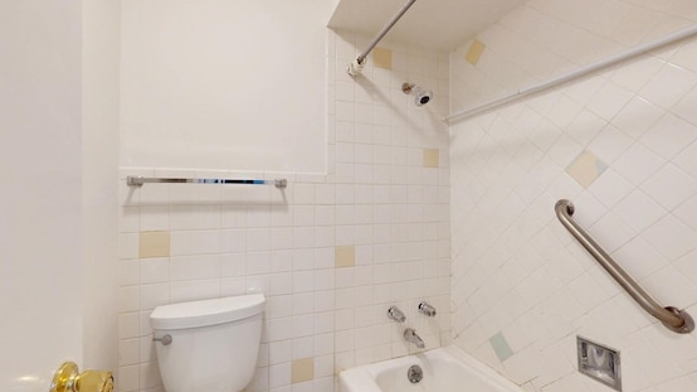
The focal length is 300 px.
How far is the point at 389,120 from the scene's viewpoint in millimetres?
1550

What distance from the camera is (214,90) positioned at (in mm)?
1267

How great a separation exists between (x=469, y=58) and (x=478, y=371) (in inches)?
61.1

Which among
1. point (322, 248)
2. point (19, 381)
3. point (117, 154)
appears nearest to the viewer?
point (19, 381)

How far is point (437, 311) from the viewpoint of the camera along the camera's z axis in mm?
1634

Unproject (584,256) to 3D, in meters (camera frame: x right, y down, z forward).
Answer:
(0.85, 0.22, 1.08)

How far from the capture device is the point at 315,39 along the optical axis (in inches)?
56.4

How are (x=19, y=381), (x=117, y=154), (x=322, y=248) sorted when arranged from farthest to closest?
(x=322, y=248) > (x=117, y=154) > (x=19, y=381)

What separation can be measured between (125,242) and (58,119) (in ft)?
2.79

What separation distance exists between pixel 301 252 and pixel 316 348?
445 mm

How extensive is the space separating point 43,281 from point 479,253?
5.05 feet

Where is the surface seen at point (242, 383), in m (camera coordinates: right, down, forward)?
(-0.40, 0.70, 1.14)

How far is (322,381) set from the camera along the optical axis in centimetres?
140

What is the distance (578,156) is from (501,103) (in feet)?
1.35

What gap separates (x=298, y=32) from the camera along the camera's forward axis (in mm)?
1401

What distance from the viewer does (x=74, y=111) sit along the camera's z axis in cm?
50

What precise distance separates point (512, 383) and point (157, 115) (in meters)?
1.88

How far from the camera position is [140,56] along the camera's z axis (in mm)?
1166

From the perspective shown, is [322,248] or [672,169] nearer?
[672,169]

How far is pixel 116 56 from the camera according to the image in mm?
1104

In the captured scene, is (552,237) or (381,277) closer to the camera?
(552,237)

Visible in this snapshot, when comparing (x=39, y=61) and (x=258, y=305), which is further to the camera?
(x=258, y=305)

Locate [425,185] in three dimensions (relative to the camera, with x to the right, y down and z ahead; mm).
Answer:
(420, -55, 1632)
